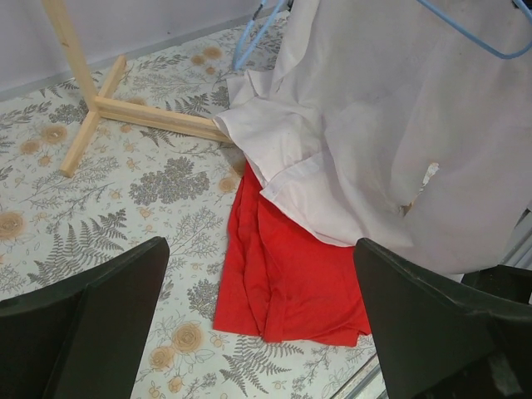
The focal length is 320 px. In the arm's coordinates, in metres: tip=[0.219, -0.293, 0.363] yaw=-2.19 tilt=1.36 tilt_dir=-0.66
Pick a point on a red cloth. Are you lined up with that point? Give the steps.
Red cloth: at (288, 288)
Spot straight below the gripper: (214, 330)
Gap right in the image: about 0.102 m
Gap up in the image: about 0.057 m
Image right, in the arm's axes = (cos(yaw), sin(yaw)) = (cos(-2.19), sin(-2.19)) = (-0.580, -0.814)
Image up, in the arm's axes = (-sin(yaw), cos(yaw)) = (0.814, -0.580)
Move = gap right * image right + gap up * image up = 0.102 * (-0.580, -0.814) + 0.057 * (0.814, -0.580) = (-0.013, -0.116) m
Goal = tip + move = (0.219, -0.293) + (-0.013, -0.116) = (0.206, -0.409) m
Distance to move = sqrt((-0.013)^2 + (-0.116)^2) = 0.117 m
Lined up (within 0.02 m)? 0.117 >= 0.02, so no
